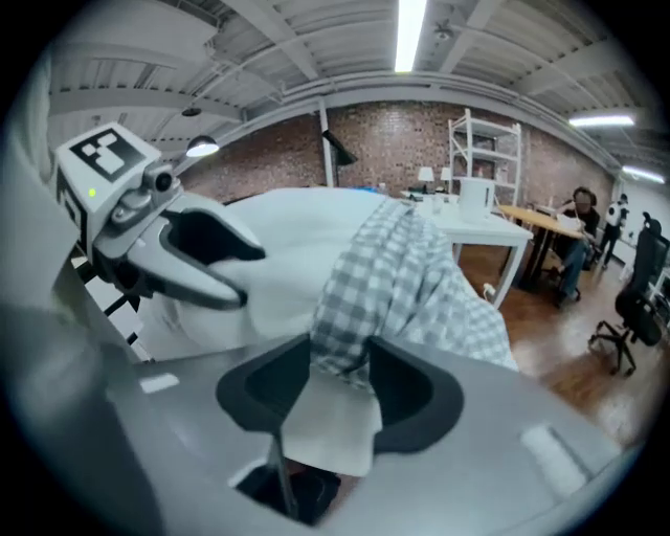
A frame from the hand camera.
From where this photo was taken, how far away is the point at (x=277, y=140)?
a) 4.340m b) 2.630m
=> b
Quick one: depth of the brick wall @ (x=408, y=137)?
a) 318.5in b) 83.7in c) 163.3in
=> b
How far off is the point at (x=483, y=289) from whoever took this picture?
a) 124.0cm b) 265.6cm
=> a
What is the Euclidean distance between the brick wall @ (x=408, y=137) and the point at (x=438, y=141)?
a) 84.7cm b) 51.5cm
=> b
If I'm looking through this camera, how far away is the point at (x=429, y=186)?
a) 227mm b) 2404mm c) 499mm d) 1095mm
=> b
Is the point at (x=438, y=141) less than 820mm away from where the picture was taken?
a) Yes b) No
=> b
